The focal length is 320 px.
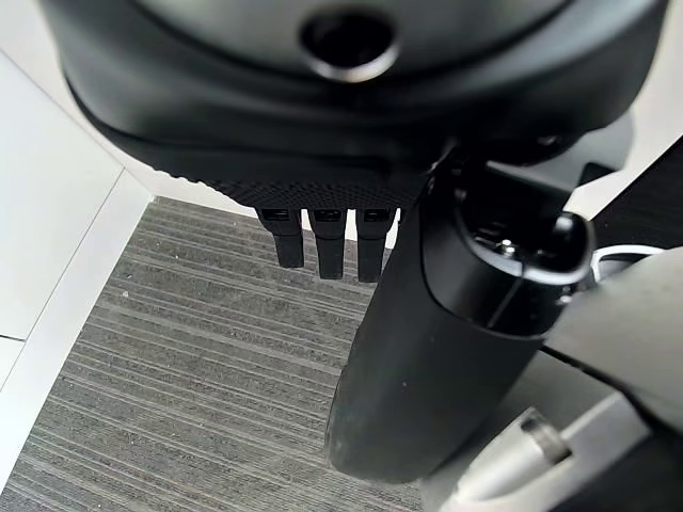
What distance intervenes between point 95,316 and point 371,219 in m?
0.690

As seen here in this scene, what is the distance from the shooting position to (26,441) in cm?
54.1

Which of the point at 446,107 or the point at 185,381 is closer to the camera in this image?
the point at 446,107

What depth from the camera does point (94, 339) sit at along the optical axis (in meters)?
0.584

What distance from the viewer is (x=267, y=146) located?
0.056 meters

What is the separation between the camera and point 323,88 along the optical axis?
0.047m

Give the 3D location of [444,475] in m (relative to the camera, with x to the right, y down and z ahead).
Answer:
(0.024, 0.056, 0.088)

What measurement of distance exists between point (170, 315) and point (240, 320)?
0.436 feet

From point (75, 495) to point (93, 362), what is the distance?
0.208m

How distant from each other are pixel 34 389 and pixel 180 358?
0.264 meters

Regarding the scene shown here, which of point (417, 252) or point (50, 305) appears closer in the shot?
point (417, 252)

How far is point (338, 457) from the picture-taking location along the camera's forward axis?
0.101m

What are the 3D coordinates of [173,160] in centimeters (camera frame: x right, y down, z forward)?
(-3.5, -2.1, 6.1)

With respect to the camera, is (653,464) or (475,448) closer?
(653,464)

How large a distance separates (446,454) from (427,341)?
0.044 meters

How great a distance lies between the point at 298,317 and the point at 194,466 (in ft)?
0.915

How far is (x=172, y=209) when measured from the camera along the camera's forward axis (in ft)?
2.161

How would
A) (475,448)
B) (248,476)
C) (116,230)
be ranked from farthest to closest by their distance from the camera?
(116,230) → (248,476) → (475,448)

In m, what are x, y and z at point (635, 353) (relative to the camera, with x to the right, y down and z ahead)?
(0.058, 0.017, 0.067)

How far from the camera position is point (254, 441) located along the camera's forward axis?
1.689ft

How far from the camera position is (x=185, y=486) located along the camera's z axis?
19.72 inches

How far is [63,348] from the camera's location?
58.9cm

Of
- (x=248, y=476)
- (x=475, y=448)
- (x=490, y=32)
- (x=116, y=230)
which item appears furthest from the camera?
(x=116, y=230)
